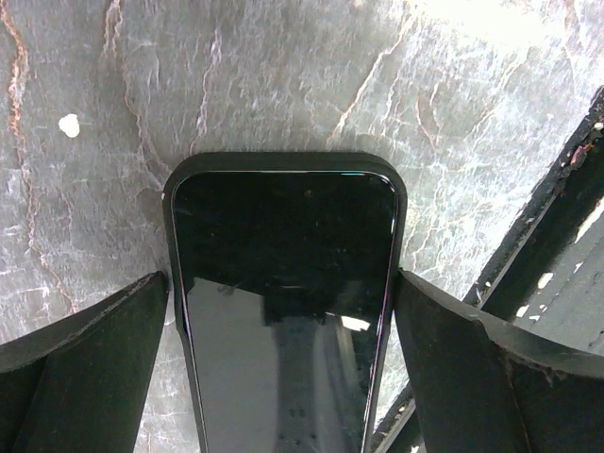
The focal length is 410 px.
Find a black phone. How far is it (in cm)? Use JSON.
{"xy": [285, 219], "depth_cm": 12.9}
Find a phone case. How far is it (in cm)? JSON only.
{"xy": [318, 160], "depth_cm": 12.5}
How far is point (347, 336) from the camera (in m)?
0.152
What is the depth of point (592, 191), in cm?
13.7
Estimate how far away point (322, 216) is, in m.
0.128
